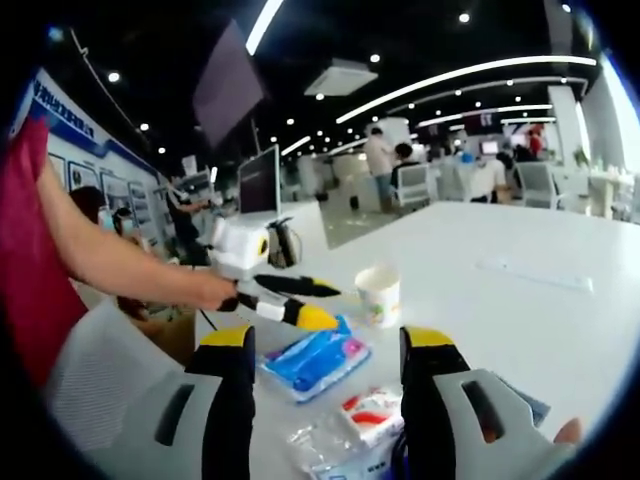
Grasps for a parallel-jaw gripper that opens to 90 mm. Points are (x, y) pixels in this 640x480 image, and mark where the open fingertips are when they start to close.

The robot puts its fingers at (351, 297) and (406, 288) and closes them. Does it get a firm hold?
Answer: Yes

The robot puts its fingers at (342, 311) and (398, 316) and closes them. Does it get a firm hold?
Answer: No

